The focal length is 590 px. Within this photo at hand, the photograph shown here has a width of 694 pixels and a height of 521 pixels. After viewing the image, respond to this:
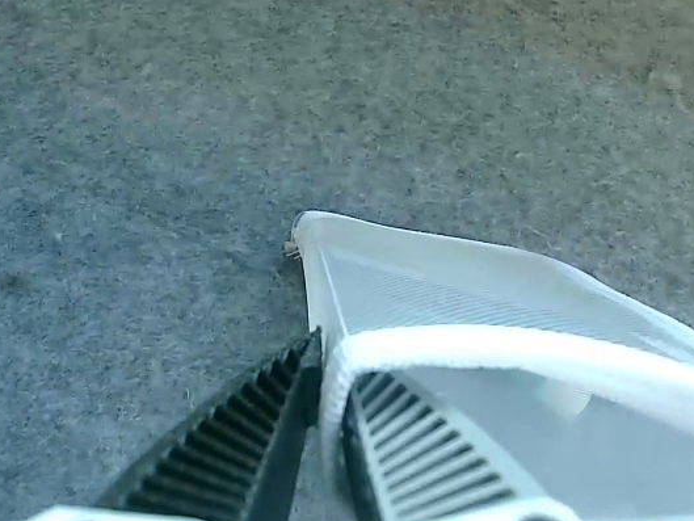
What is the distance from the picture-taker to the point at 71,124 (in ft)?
1.06

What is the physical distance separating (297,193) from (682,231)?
22.3 centimetres

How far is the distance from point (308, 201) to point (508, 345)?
22.4 cm

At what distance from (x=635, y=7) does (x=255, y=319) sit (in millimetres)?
341

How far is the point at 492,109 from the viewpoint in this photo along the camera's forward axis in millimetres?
362

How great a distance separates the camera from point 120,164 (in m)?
0.32

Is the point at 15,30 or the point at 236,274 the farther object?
the point at 15,30

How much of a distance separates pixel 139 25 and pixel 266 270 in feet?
0.57

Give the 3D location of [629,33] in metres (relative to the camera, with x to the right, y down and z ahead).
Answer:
(0.190, -0.153, 0.403)

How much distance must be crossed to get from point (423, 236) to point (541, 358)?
0.19m

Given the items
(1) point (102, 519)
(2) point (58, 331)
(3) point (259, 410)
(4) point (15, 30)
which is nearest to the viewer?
(1) point (102, 519)

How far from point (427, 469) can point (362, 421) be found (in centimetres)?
1.6

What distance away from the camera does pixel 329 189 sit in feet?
1.07

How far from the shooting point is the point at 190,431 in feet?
0.33

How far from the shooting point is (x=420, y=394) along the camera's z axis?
0.11 metres

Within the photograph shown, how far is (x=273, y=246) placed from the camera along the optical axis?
309 millimetres

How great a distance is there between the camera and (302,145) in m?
0.33

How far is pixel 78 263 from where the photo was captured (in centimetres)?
29.2

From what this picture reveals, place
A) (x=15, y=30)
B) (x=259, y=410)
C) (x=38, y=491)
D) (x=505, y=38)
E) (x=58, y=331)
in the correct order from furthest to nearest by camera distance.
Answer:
1. (x=505, y=38)
2. (x=15, y=30)
3. (x=58, y=331)
4. (x=38, y=491)
5. (x=259, y=410)

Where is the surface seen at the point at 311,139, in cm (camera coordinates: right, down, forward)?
(-2.0, -6.9, 33.7)

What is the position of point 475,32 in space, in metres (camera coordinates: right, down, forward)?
(0.083, -0.147, 0.385)

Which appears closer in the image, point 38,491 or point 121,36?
point 38,491

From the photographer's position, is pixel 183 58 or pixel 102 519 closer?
pixel 102 519
